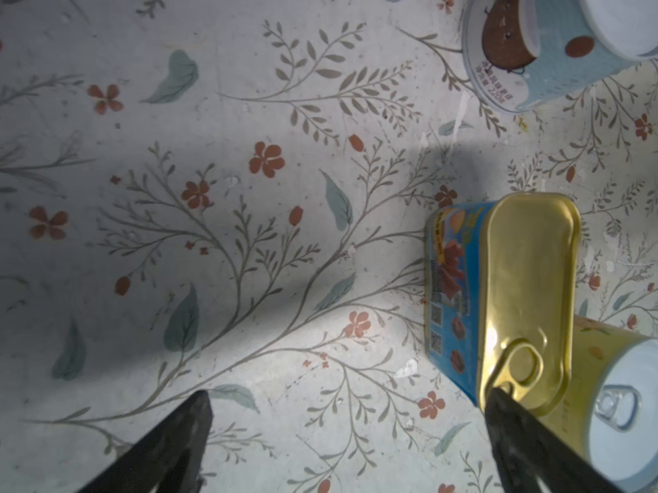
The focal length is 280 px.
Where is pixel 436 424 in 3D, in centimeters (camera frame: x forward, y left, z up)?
(17.5, -7.0, -10.7)

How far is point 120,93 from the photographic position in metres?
0.125

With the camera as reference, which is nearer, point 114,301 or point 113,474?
point 113,474

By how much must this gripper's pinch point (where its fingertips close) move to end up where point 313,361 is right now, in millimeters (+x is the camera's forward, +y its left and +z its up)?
(60, 13, -8)

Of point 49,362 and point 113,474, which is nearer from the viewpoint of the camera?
point 113,474

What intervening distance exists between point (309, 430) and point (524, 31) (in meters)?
0.218

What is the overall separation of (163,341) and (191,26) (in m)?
0.135

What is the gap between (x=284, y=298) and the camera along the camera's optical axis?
5.80 inches

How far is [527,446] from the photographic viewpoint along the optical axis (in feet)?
0.228

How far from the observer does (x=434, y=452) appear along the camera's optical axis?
176 millimetres

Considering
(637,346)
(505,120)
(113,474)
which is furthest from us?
(505,120)

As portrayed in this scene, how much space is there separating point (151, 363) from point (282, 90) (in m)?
0.138

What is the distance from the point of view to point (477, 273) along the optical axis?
0.120 meters

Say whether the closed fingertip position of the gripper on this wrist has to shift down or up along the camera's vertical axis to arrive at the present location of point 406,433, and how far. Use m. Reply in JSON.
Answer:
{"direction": "down", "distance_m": 0.058}

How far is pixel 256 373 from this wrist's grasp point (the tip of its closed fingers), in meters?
0.069

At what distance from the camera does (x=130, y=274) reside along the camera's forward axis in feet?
0.432

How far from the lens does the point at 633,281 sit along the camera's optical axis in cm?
20.5

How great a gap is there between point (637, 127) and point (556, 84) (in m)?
0.132

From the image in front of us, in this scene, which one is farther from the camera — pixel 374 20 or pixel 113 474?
pixel 374 20

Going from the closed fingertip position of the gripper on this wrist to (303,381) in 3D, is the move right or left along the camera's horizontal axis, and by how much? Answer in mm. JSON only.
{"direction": "left", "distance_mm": 19}

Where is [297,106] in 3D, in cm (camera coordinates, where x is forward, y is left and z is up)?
(14.1, 1.5, 6.6)

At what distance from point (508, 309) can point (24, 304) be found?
20.8 cm

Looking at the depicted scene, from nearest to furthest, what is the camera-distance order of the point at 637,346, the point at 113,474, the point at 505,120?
the point at 113,474 < the point at 637,346 < the point at 505,120

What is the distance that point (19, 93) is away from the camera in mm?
118

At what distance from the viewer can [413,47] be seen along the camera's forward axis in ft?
0.495

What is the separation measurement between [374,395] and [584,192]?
0.198 m

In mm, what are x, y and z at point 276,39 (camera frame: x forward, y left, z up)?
(136, 25, 94)
